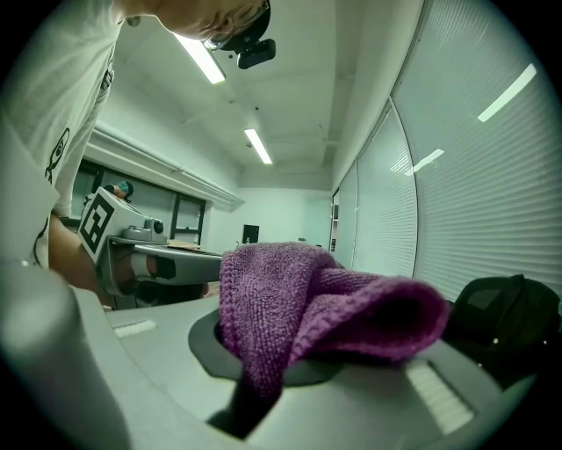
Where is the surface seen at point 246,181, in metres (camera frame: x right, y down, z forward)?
(-1.115, -1.374, 4.488)

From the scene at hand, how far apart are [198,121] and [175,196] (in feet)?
6.085

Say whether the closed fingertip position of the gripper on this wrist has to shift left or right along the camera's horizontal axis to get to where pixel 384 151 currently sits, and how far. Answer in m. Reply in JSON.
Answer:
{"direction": "right", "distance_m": 1.009}

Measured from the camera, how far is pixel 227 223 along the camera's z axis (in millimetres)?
4428

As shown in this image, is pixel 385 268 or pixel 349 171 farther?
pixel 349 171

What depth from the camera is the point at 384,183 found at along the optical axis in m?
1.023

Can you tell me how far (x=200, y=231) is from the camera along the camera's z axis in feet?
11.916

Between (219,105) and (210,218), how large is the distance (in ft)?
9.370

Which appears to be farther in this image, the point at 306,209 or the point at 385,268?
the point at 306,209

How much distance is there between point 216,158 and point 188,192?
1207 millimetres

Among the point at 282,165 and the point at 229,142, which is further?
the point at 282,165

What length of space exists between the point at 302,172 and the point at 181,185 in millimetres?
3397

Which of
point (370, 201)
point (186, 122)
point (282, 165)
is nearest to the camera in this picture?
point (370, 201)

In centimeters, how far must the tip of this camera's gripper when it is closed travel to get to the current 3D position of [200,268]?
6.8

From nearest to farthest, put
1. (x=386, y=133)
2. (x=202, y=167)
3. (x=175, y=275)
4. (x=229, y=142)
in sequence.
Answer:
(x=175, y=275) < (x=386, y=133) < (x=202, y=167) < (x=229, y=142)

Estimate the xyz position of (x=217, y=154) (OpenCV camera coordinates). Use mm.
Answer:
(-1678, -1836, 3269)

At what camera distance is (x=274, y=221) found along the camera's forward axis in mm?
4115

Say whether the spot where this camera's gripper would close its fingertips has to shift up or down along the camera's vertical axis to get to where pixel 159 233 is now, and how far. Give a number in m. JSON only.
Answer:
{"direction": "up", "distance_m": 0.035}

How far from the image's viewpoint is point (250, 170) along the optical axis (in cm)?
448.9

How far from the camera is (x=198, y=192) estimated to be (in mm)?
3086

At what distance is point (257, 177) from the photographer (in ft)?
14.440

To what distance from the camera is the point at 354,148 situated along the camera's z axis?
1752 mm

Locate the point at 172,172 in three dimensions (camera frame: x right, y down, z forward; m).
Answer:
(-2.028, -0.923, 2.080)

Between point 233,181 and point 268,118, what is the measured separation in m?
2.378

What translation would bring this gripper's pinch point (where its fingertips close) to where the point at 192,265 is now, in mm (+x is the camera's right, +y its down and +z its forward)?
(-73, -11, 2)

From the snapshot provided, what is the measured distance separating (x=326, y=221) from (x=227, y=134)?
3534mm

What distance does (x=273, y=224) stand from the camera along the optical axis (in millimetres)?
4113
